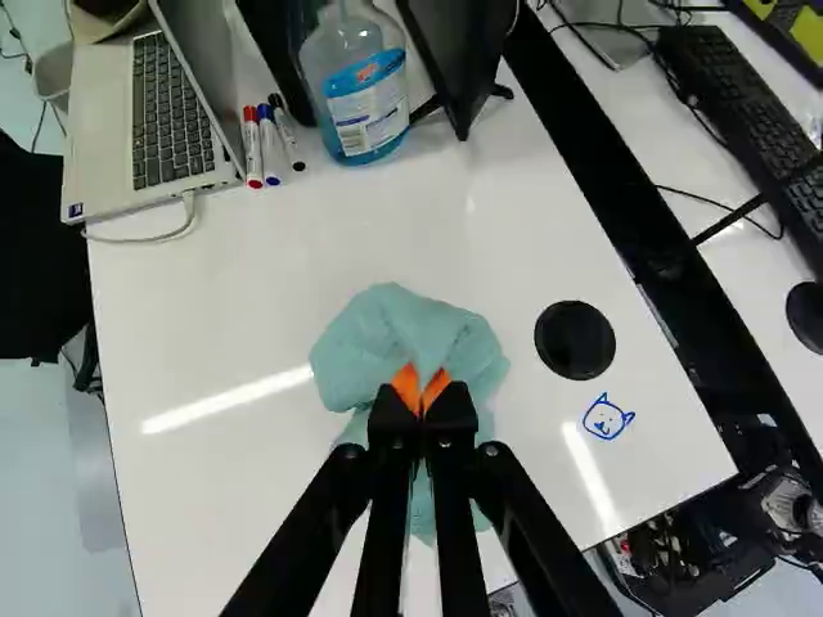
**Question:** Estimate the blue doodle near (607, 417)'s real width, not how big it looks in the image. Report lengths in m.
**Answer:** Roughly 0.042 m

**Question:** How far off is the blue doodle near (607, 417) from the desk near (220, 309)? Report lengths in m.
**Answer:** Roughly 0.440 m

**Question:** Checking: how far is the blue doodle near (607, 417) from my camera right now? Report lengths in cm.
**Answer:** Roughly 32.1 cm

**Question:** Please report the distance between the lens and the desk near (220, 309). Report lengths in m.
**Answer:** Roughly 0.351 m

